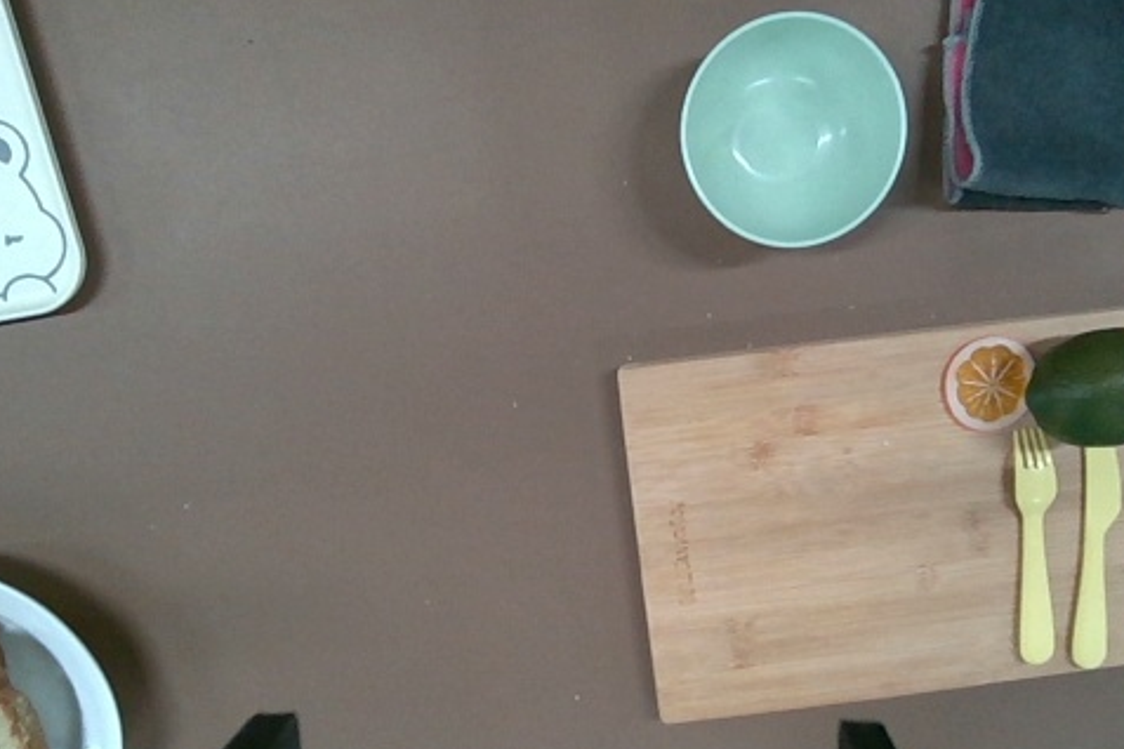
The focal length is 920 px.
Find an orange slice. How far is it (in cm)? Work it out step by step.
Location: (990, 370)
Edges: (976, 430), (995, 336)
Size in pixels = √((995 − 976)² + (430 − 336)²) = 96 px
Actual size ≈ 5.8 cm
Distance = focal length × actual size / size in pixels = 920 × 5.8 / 96 = 55.6 cm
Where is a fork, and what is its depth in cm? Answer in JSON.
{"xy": [1033, 453], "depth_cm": 55.5}
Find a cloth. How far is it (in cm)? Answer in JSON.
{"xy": [1047, 31], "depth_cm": 50.4}
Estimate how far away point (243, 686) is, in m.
0.594
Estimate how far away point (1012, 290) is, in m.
0.551
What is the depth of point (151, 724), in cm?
59.9
